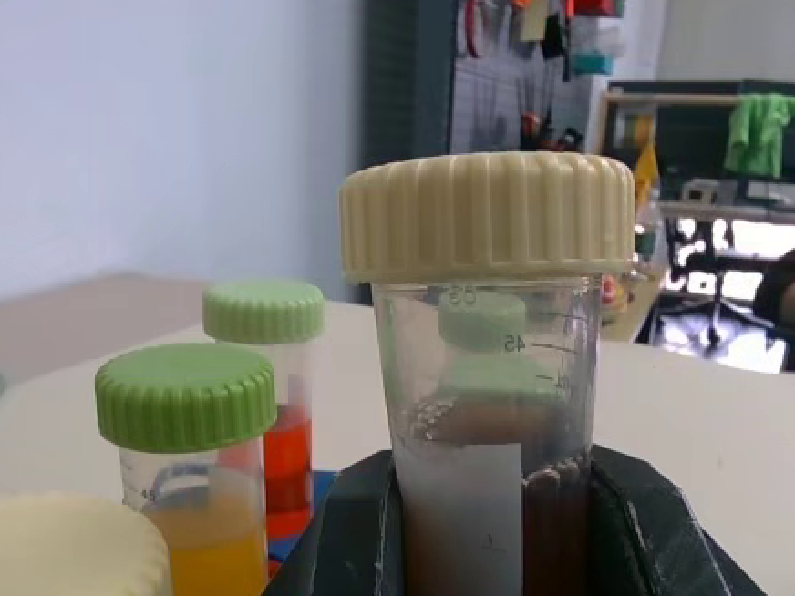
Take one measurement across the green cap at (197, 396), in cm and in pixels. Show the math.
Actual size ≈ 3.2 cm
Edge pixels: (96, 406), (274, 389)
Size in the image = √((274 - 96)² + (406 - 389)²) = 179 px
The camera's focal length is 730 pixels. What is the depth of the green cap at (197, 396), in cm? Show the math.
Depth = focal length × actual size / size in the image = 730 × 3.2 / 179 = 13.1 cm
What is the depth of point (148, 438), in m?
0.13
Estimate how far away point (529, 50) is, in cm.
132.3
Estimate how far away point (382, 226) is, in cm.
7.4
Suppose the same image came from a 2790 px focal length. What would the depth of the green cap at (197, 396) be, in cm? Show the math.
Depth = focal length × actual size / size in the image = 2790 × 3.2 / 179 = 49.9 cm
